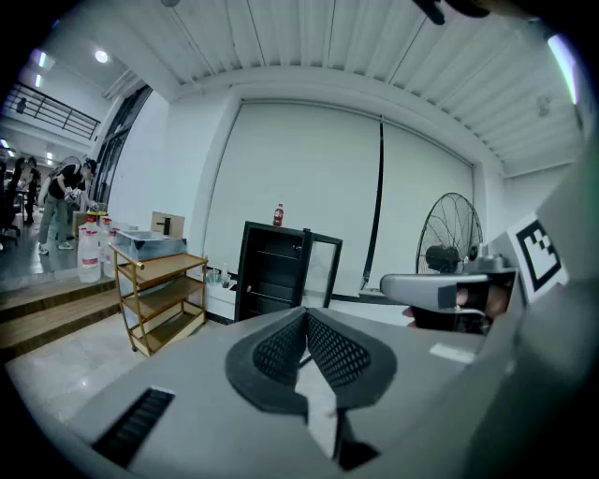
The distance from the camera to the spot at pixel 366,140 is 1.322m.
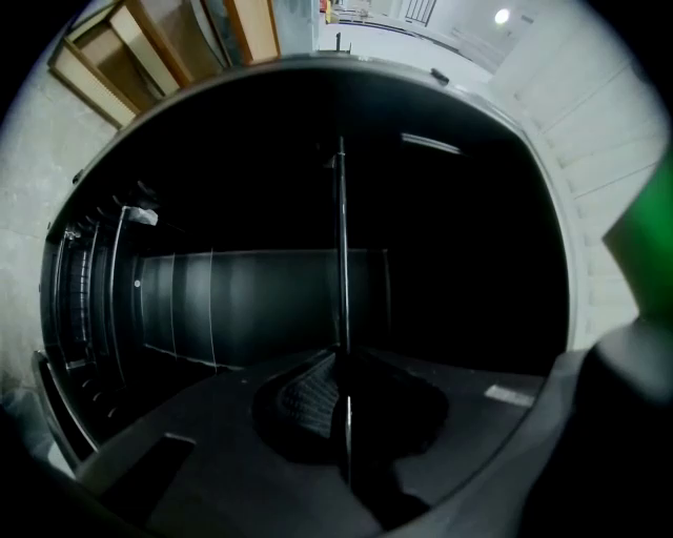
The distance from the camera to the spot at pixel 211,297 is 0.307m.
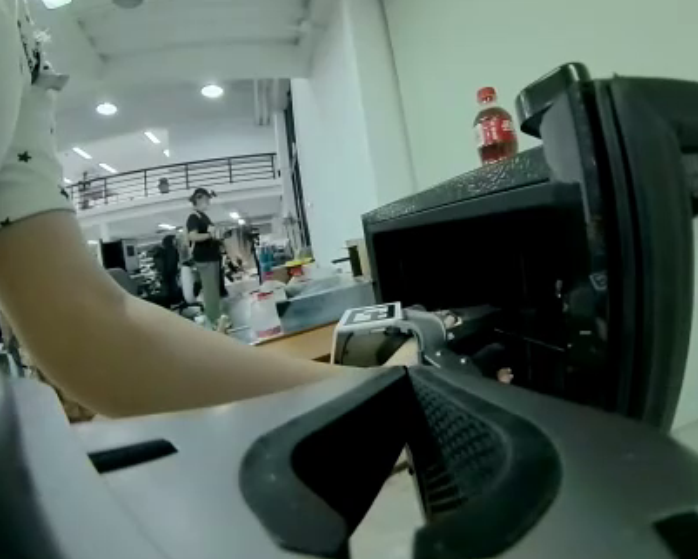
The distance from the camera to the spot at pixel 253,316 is 1.988m.
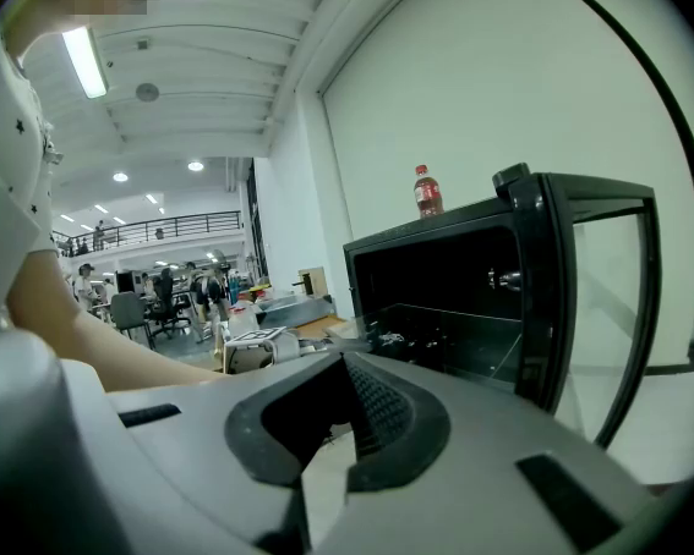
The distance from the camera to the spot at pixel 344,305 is 1.319m.
